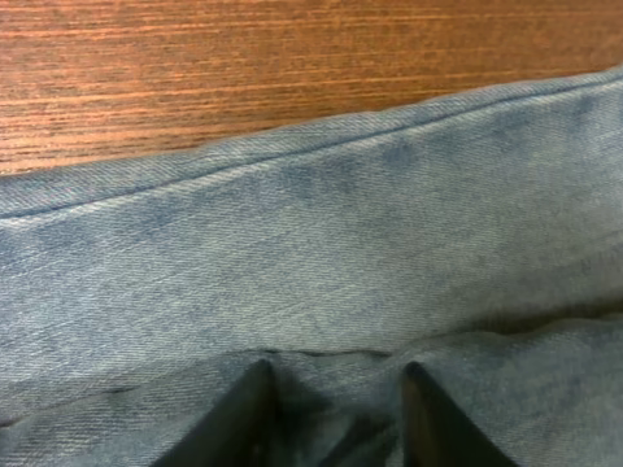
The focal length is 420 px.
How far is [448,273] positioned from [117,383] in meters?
0.081

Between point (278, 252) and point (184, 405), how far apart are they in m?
0.040

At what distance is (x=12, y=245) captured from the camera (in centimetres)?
9.8

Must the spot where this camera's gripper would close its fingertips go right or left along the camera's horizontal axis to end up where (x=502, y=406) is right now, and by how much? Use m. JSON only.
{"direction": "right", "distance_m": 0.041}

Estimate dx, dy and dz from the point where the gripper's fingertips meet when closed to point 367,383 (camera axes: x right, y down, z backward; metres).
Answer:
(0.007, 0.001, -0.002)

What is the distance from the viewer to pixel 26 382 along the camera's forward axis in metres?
0.097

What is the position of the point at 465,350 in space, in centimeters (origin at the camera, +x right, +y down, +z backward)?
(3.7, 2.9, -9.9)

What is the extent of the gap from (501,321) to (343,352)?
1.62 inches

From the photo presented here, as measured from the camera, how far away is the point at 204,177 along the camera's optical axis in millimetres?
101

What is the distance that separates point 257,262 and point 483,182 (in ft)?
0.200

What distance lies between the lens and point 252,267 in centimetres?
9.9

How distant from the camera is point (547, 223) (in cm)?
10.5

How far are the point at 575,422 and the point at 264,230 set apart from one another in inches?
3.60

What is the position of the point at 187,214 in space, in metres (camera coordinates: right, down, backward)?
(-0.028, -0.004, -0.100)

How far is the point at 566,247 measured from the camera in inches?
4.16

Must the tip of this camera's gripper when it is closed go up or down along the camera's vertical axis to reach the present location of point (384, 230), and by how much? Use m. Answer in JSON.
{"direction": "up", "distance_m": 0.035}

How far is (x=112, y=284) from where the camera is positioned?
9.8 centimetres

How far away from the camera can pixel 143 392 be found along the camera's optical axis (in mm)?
95

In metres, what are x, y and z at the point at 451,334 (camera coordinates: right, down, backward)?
(0.035, 0.025, -0.102)

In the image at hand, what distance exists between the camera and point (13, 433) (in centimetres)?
9.4

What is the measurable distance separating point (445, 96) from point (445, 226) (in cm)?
3.4

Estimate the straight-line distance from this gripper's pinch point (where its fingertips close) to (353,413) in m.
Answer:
0.009
